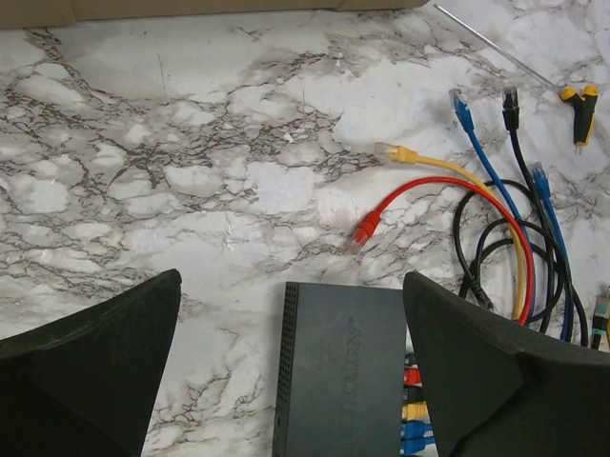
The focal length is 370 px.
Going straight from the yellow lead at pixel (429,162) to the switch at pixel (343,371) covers 20.3 centimetres.
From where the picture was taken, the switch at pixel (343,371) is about 27.9 centimetres away.
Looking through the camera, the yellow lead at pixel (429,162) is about 34.7 centimetres away.
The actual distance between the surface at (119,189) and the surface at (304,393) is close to 19.1 centimetres.
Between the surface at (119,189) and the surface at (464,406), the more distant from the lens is the surface at (119,189).
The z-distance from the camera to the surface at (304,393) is 26.6 centimetres.
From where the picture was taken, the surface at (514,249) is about 40.2 centimetres away.
